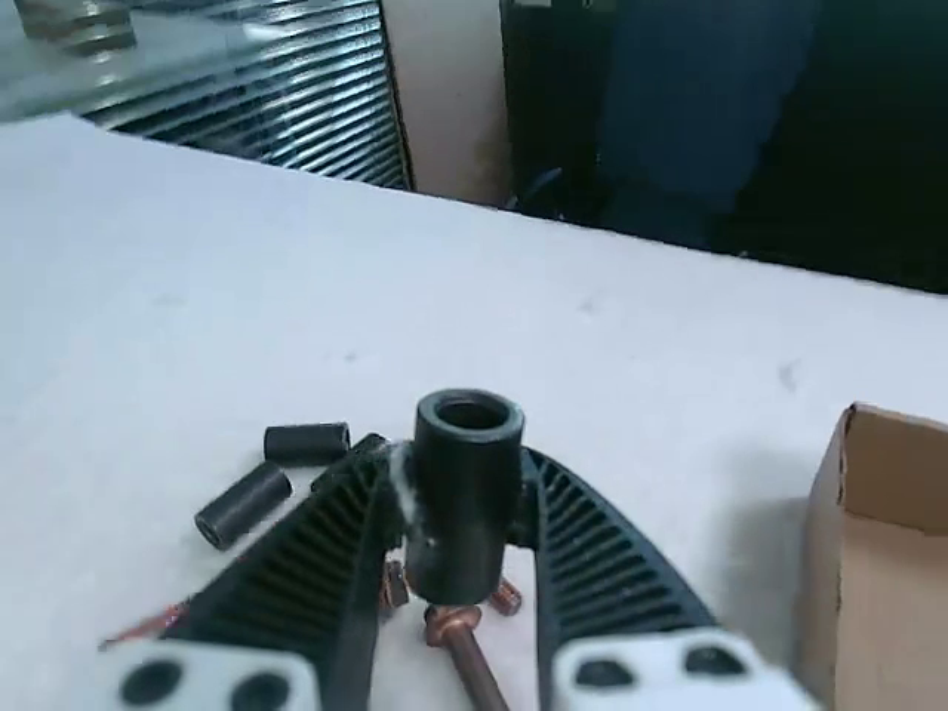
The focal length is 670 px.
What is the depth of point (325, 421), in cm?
31.2
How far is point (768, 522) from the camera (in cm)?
27.1
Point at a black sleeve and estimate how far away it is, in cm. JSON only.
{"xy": [467, 471], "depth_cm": 11.6}
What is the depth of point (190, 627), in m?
0.084
